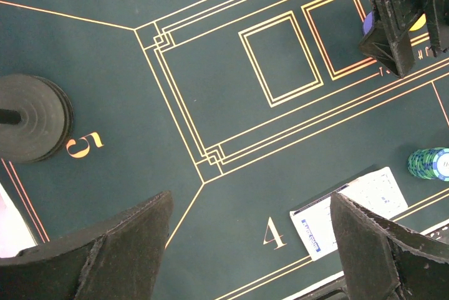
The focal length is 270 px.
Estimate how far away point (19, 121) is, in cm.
31.6
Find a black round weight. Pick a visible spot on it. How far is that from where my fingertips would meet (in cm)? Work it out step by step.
Where the fingertips would meet: at (250, 196), depth ≈ 14.8 cm
Black round weight: at (30, 140), depth ≈ 32.1 cm
Forward = object depth - fingertip depth = 32.1 - 14.8 = 17.3 cm
Right of the fingertips ≈ -27.6 cm
Down from the fingertips ≈ -3.9 cm
Total distance = √(forward² + right² + down²) = √(17.3² + (-27.6)² + (-3.9)²) = 32.8 cm
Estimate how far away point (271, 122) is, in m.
0.359
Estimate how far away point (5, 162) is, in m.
0.338
